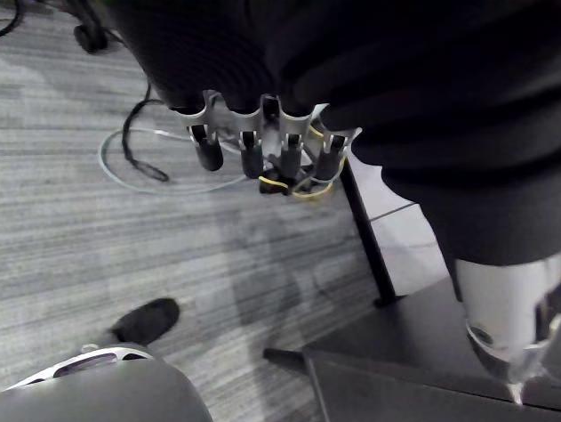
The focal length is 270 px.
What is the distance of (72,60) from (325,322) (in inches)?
36.76

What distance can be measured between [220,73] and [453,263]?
0.324ft

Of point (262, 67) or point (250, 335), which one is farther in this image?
point (250, 335)

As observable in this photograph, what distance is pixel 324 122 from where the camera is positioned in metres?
0.080

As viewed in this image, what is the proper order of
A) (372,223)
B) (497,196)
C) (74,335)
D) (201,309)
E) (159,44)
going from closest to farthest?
(497,196)
(159,44)
(74,335)
(201,309)
(372,223)

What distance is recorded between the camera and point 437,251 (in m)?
0.687

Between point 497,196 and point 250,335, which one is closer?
point 497,196

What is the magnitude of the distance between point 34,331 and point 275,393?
1.656 ft

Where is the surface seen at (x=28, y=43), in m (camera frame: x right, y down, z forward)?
(-0.582, -0.386, 0.637)

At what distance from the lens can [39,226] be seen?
54.2 cm

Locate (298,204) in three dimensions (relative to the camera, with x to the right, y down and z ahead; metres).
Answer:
(0.057, -0.021, 0.849)

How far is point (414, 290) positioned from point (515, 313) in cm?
76.2

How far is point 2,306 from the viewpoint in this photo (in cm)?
47.7

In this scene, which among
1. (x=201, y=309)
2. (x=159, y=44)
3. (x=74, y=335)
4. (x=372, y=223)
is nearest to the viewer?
(x=159, y=44)

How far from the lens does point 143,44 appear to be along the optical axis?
8.6 cm

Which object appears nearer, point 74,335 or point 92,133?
point 74,335

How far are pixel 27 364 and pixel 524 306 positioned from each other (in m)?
0.687

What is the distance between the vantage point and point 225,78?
0.097 m

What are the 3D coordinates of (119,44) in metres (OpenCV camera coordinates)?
(-0.431, -0.444, 0.749)

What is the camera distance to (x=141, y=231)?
0.621 metres

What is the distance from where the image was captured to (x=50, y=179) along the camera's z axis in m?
0.577

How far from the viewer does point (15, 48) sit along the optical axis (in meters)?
0.621

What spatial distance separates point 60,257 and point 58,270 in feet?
0.080
